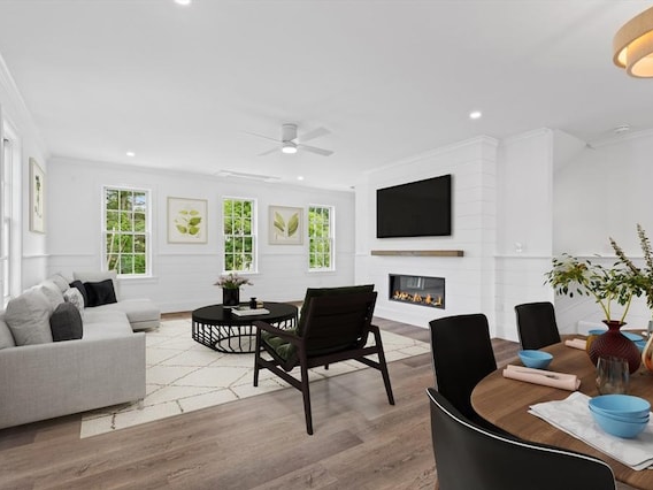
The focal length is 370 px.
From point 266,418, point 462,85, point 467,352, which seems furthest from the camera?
point 462,85

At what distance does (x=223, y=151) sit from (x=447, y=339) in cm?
473

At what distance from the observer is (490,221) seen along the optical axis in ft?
16.3

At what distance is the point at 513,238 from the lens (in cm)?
492

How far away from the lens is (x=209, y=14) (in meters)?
2.34

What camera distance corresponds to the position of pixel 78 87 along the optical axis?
3408 mm

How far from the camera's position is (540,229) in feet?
15.1

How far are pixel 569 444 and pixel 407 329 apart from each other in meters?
4.67

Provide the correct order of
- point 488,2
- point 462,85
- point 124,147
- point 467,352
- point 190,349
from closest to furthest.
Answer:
point 467,352
point 488,2
point 462,85
point 190,349
point 124,147

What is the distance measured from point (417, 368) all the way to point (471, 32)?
2940mm

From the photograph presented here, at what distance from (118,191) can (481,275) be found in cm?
607

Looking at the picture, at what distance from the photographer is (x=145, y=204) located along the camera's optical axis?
22.2ft

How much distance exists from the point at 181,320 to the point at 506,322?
16.2ft

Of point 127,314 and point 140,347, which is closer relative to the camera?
point 140,347

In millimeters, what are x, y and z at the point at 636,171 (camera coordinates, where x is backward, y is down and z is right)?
(-4684, -920, 3914)

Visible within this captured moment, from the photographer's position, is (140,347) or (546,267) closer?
(140,347)

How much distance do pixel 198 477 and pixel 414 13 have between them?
2.94 meters

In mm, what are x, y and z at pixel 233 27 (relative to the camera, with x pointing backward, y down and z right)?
(-2479, -1444, -613)

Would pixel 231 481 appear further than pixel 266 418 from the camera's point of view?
No

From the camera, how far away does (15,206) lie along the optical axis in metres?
3.91

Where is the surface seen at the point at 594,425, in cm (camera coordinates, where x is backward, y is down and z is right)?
(-103, 50, 74)

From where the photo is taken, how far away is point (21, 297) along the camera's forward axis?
2638 mm

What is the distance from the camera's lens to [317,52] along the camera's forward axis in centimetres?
278
